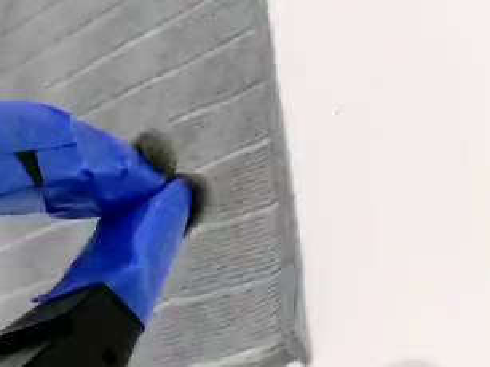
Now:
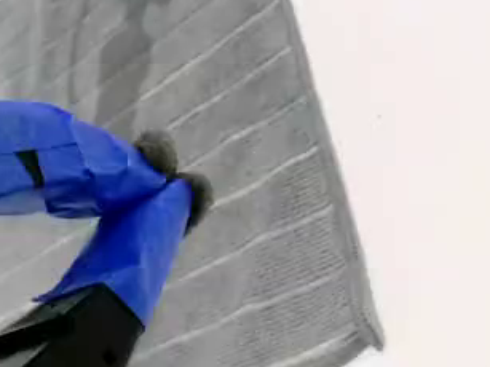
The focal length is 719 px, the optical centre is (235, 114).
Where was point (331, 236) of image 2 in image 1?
[270, 238]
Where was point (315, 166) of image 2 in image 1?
[263, 160]
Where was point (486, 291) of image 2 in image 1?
[423, 317]
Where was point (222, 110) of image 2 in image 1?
[176, 87]
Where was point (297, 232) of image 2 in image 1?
[236, 227]
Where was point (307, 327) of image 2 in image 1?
[233, 331]
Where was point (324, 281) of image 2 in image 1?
[257, 284]
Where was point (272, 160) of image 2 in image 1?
[220, 147]
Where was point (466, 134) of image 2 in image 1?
[426, 145]
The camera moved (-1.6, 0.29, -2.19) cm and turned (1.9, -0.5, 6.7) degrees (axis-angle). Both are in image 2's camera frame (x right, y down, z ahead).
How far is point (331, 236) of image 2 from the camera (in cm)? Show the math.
Match in image 1: (270, 238)
Lens distortion: small
Without the rotation = (270, 238) rotated by (-1.9, 0.5, -6.7) degrees = (292, 257)
Disparity in x = 292 - 331 = -39 px
Pixels from centre = 292 - 235 = 57 px
Depth = (focal length × move right - pixels from centre × move ahead) / disparity = (719 × (-1.6) - 57 × (-2.19)) / (-39) = (-1150.4 - (-124.83)) / (-39) = -1025.57 / (-39) = 26.3 cm
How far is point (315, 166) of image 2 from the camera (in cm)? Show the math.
Match in image 1: (263, 160)
Lens distortion: small
Without the rotation = (263, 160) rotated by (-1.9, 0.5, -6.7) degrees = (276, 180)
Disparity in x = 276 - 315 = -39 px
Pixels from centre = 276 - 235 = 41 px
Depth = (focal length × move right - pixels from centre × move ahead) / disparity = (719 × (-1.6) - 41 × (-2.19)) / (-39) = (-1150.4 - (-89.79)) / (-39) = -1060.61 / (-39) = 27.2 cm
